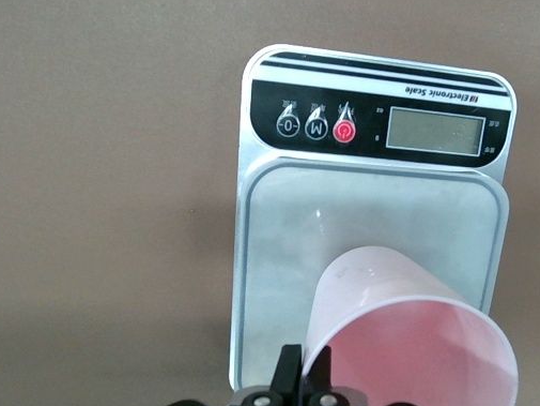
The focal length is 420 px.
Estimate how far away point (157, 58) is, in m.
0.211
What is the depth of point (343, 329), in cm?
21.7
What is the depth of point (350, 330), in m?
0.217
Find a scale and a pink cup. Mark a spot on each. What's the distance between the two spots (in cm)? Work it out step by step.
Scale: pixel (367, 150), depth ~ 22.1 cm
Pink cup: pixel (405, 337), depth ~ 20.5 cm
Gap across the image ~ 9.7 cm
Depth gap = 22.1 - 20.5 = 1.6 cm
Distance = sqrt(gap across the image**2 + depth gap**2) = sqrt(9.7**2 + 1.6**2) = 9.8 cm
